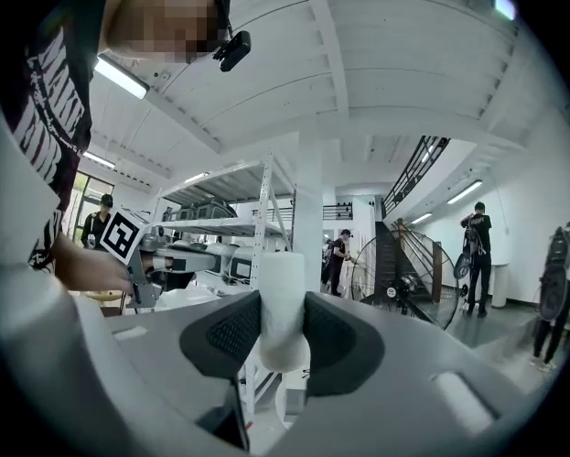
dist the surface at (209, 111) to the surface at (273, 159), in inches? ~55.9 in
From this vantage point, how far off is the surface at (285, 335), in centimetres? The depth is 9.6 cm.
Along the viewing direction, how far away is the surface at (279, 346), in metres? It's roughly 0.096 m from the lens.
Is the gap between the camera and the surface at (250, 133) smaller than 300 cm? yes
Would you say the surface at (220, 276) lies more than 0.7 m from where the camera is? yes
